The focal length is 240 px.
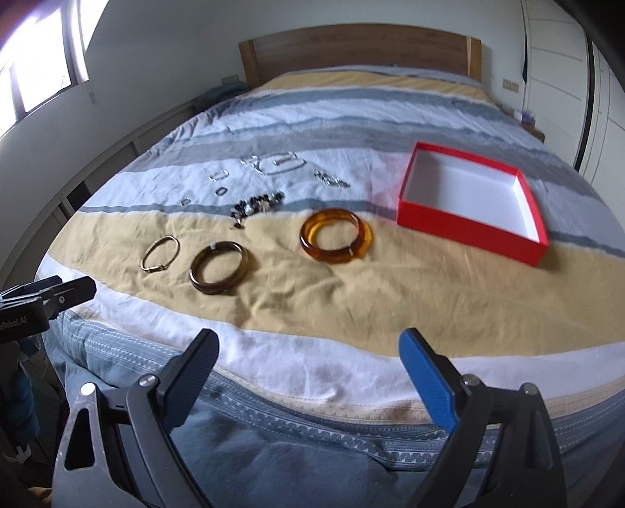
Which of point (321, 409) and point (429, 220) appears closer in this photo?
point (321, 409)

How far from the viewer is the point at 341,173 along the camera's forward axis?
1.217 ft

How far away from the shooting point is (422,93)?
2.980 feet

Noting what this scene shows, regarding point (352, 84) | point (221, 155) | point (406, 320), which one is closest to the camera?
point (406, 320)

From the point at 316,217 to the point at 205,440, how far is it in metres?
0.261

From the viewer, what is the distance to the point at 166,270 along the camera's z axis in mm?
282

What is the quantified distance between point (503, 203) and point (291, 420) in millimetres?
409

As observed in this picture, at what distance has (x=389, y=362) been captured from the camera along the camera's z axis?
0.560ft

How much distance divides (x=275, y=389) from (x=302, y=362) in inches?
1.21

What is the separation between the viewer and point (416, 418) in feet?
0.446

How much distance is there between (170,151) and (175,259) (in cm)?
61.2

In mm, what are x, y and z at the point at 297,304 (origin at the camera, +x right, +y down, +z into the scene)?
(-11, 38, 222)

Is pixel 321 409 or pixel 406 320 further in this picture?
pixel 406 320

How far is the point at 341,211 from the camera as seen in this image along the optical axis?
0.953 ft

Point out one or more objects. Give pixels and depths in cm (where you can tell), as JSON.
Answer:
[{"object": "dark brown bangle", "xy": [218, 267]}, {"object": "amber bangle", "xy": [336, 235]}, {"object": "thin gold bangle", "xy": [160, 254]}, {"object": "wooden headboard", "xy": [358, 53]}, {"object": "empty red box", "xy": [474, 201], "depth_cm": 29.4}, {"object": "dark beaded bracelet", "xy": [256, 204]}]

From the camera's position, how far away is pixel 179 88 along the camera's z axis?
1.322m

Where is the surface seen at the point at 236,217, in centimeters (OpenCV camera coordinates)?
(-10.5, -6.6, 33.3)

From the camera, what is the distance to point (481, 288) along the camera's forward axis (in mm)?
202
